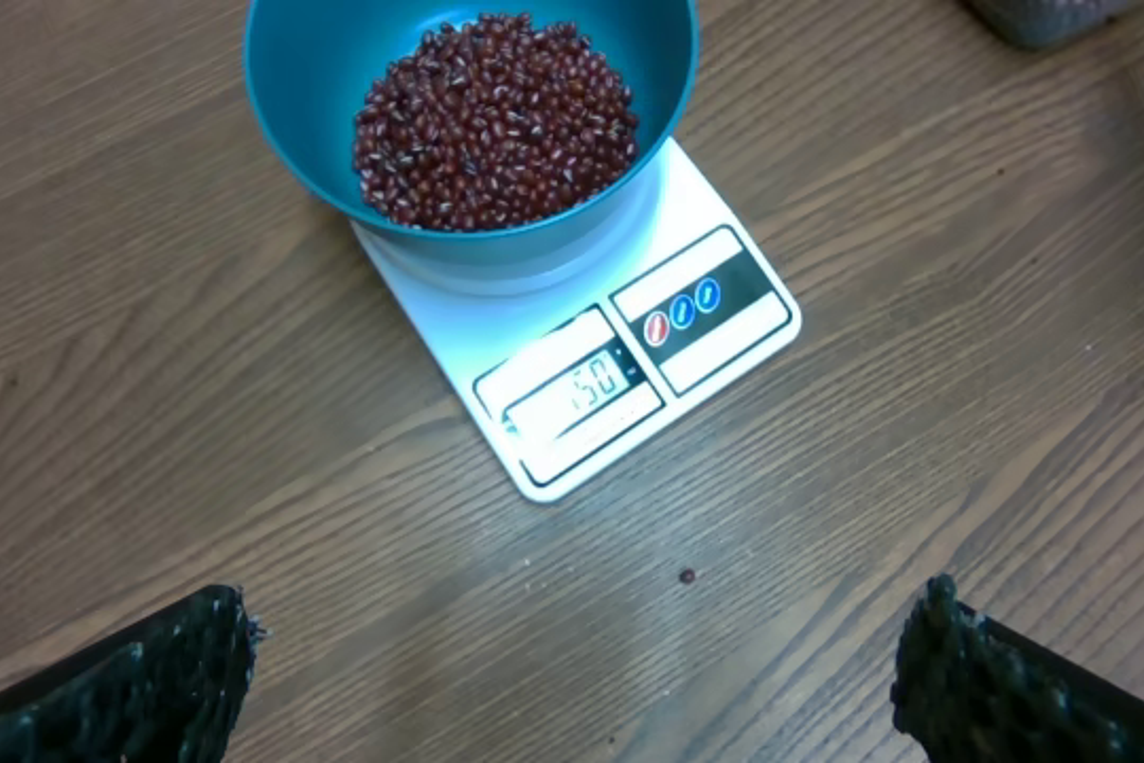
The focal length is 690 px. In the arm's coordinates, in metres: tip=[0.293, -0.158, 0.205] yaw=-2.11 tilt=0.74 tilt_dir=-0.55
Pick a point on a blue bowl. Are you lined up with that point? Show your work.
Blue bowl: pixel (323, 43)
Going straight down, the gripper lands at: (578, 600)
Error right in the image ≈ -0.109 m
Error up in the image ≈ 0.221 m
Image right, in the arm's axes = (cos(yaw), sin(yaw)) = (cos(-2.11), sin(-2.11)) = (-0.513, -0.858)
Image up, in the arm's axes = (-sin(yaw), cos(yaw)) = (0.858, -0.513)
Move = error right × image right + error up × image up = -0.109 × (-0.513, -0.858) + 0.221 × (0.858, -0.513) = (0.246, -0.020) m
New position = tip + move = (0.293, -0.158) + (0.246, -0.020) = (0.539, -0.178) m
Distance to move = √(0.246² + (-0.020)²) = 0.247 m
Lined up (within 0.02 m)? 0.247 ≥ 0.02, so no
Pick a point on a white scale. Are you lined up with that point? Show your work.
White scale: pixel (587, 346)
Going straight down, the gripper lands at: (578, 600)
Error right in the image ≈ 0.003 m
Error up in the image ≈ 0.109 m
Image right, in the arm's axes = (cos(yaw), sin(yaw)) = (cos(-2.11), sin(-2.11)) = (-0.513, -0.858)
Image up, in the arm's axes = (-sin(yaw), cos(yaw)) = (0.858, -0.513)
Move = error right × image right + error up × image up = 0.003 × (-0.513, -0.858) + 0.109 × (0.858, -0.513) = (0.092, -0.058) m
New position = tip + move = (0.293, -0.158) + (0.092, -0.058) = (0.385, -0.216) m
Distance to move = √(0.092² + (-0.058)²) = 0.109 m
Lined up (within 0.02 m)? 0.109 ≥ 0.02, so no
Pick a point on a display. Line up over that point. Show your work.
Display: pixel (577, 393)
Going straight down, the gripper lands at: (578, 600)
Error right in the image ≈ -0.002 m
Error up in the image ≈ 0.089 m
Image right, in the arm's axes = (cos(yaw), sin(yaw)) = (cos(-2.11), sin(-2.11)) = (-0.513, -0.858)
Image up, in the arm's axes = (-sin(yaw), cos(yaw)) = (0.858, -0.513)
Move = error right × image right + error up × image up = -0.002 × (-0.513, -0.858) + 0.089 × (0.858, -0.513) = (0.077, -0.044) m
New position = tip + move = (0.293, -0.158) + (0.077, -0.044) = (0.370, -0.202) m
Distance to move = √(0.077² + (-0.044)²) = 0.089 m
Already lined up (within 0.02 m)? 0.089 ≥ 0.02, so no
